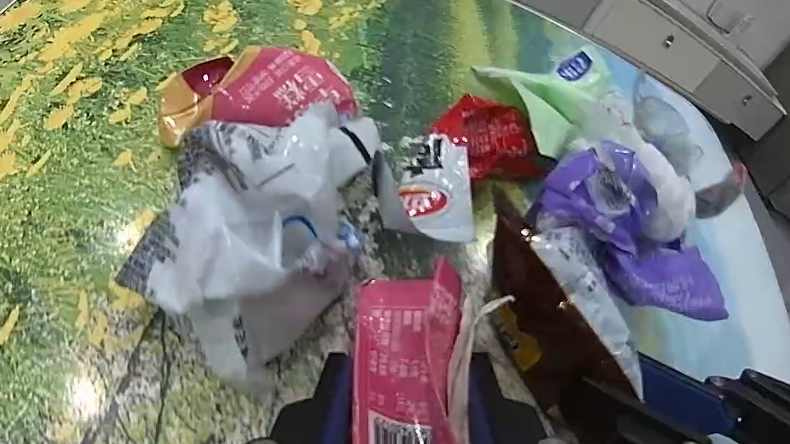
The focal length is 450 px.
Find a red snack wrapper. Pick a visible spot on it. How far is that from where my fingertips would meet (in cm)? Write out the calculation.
Where the fingertips would meet: at (408, 365), depth ~ 13.1 cm
Red snack wrapper: at (495, 131), depth ~ 18.5 cm
Ahead = object depth - fingertip depth = 18.5 - 13.1 = 5.4 cm
Right of the fingertips ~ 3.7 cm
Down from the fingertips ~ -8.4 cm
Total distance = sqrt(ahead**2 + right**2 + down**2) = sqrt(5.4**2 + 3.7**2 + (-8.4)**2) = 10.6 cm
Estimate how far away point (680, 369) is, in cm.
18.8
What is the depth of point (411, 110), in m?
0.212
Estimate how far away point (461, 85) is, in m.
0.240
